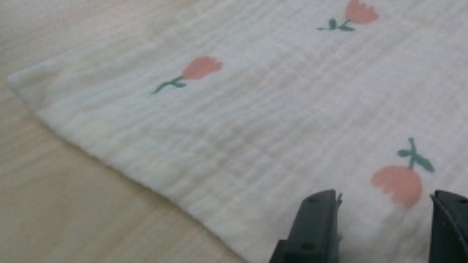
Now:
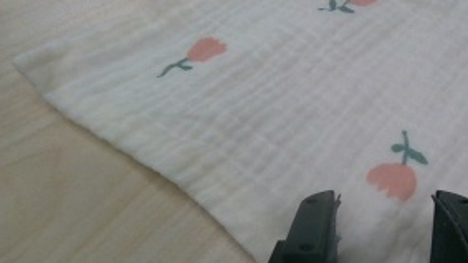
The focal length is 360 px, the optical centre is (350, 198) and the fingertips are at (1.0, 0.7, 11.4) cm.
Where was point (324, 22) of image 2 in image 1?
[324, 40]
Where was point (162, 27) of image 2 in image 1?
[159, 46]
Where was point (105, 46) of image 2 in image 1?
[100, 65]
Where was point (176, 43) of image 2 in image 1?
[171, 62]
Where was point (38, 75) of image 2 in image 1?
[31, 93]
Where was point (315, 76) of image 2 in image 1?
[313, 92]
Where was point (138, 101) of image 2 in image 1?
[128, 117]
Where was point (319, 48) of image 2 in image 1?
[319, 66]
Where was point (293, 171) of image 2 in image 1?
[289, 180]
